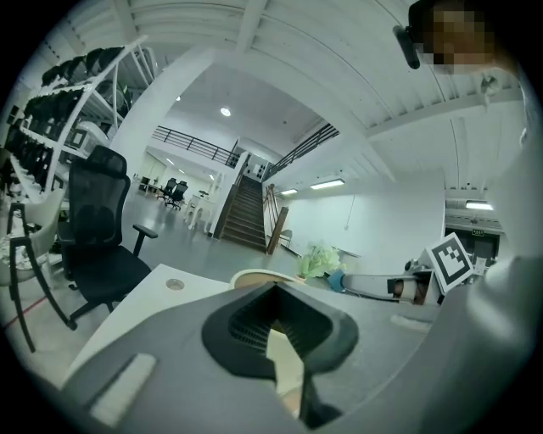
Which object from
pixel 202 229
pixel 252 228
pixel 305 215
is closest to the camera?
pixel 202 229

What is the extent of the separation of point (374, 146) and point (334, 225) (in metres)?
1.906

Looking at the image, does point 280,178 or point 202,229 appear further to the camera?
point 280,178

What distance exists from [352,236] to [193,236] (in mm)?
3215

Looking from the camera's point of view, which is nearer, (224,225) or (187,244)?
(187,244)

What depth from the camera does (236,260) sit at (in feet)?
6.519

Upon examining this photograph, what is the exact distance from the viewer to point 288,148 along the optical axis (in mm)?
5144

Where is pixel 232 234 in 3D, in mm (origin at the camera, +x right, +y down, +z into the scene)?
(-991, 372, 2985)

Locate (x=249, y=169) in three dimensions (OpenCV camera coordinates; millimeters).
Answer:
(-1101, -2351, 5744)

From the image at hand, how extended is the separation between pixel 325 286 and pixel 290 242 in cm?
200.3

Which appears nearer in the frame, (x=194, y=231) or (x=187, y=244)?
(x=187, y=244)

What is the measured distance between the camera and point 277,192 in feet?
15.934

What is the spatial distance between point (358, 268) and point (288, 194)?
3681 millimetres

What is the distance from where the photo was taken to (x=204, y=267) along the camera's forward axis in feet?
4.641

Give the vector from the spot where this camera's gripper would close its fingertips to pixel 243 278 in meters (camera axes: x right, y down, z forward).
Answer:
(-0.061, 0.052, 0.101)

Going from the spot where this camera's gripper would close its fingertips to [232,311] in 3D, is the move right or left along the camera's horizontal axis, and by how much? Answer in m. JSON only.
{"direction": "left", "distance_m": 0.030}

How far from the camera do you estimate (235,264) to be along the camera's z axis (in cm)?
185.4

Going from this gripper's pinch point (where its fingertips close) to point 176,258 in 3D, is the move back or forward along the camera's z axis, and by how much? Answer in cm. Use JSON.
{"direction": "forward", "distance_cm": 118.2}

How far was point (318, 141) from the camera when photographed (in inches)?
110.53

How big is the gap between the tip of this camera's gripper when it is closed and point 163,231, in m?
2.489

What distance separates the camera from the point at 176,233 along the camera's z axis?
1.950m

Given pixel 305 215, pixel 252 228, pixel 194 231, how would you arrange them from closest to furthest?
pixel 194 231
pixel 252 228
pixel 305 215

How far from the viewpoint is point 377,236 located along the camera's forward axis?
6.517 feet

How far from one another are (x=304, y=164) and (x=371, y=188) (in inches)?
65.20

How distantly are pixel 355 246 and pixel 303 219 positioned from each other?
184.7cm

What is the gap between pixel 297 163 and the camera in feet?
10.786

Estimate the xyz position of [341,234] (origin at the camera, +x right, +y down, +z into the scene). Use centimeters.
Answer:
(154.5, 35.1, 269.8)
